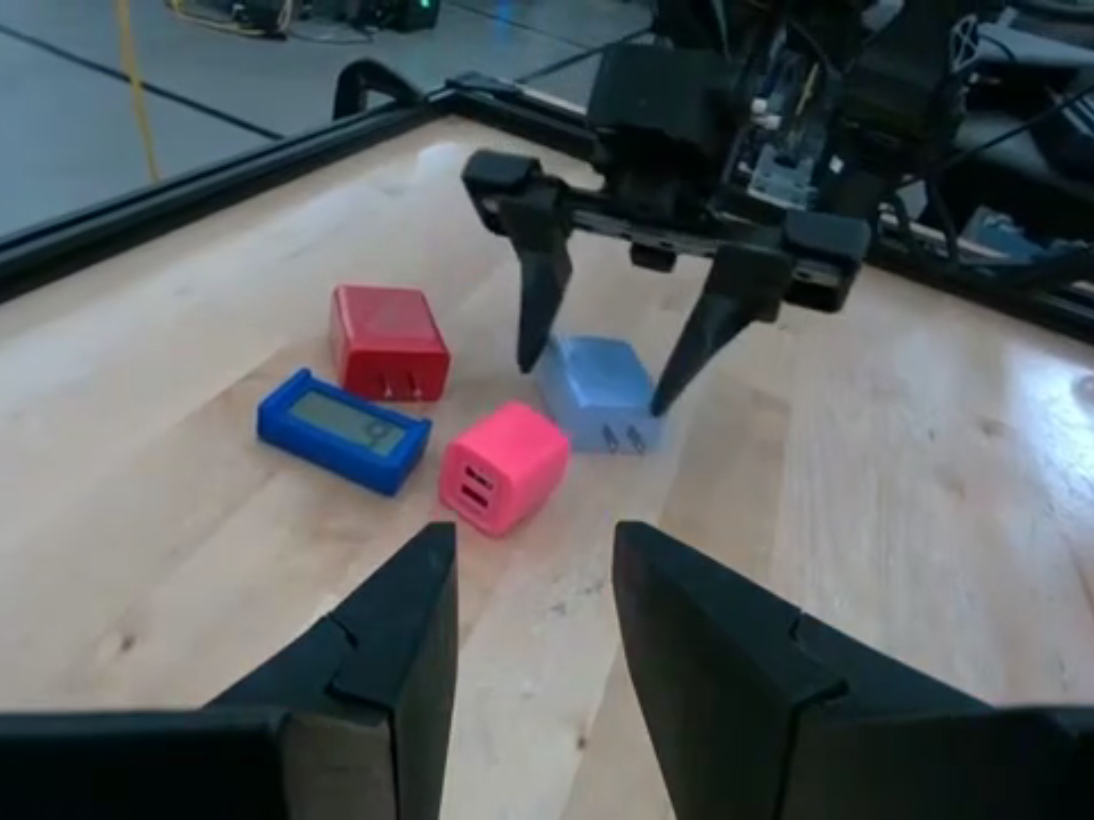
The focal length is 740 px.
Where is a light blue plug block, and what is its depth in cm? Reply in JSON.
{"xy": [598, 388], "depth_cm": 33.3}
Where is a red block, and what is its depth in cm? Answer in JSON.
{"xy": [390, 351], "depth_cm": 31.9}
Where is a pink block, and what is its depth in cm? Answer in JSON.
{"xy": [507, 458], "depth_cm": 27.1}
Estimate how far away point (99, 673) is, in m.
0.210
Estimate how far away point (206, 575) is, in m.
0.243
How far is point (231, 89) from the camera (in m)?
3.210
